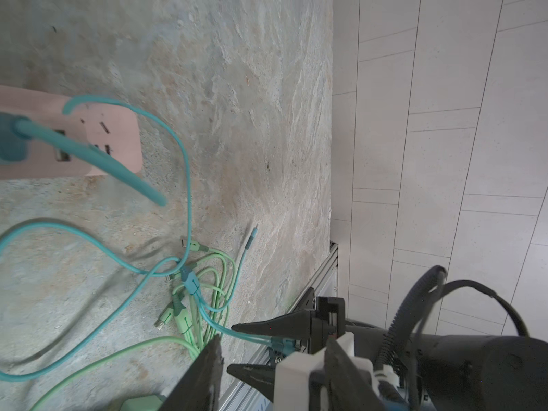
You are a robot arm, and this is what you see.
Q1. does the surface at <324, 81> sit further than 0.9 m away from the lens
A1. no

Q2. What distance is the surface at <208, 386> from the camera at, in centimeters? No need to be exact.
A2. 7 cm

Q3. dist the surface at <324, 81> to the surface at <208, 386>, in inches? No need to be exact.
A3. 22 in

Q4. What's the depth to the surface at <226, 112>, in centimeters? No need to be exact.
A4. 28 cm

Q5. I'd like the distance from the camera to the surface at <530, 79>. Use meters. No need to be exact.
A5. 0.44 m

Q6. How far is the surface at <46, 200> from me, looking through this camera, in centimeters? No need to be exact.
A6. 15 cm

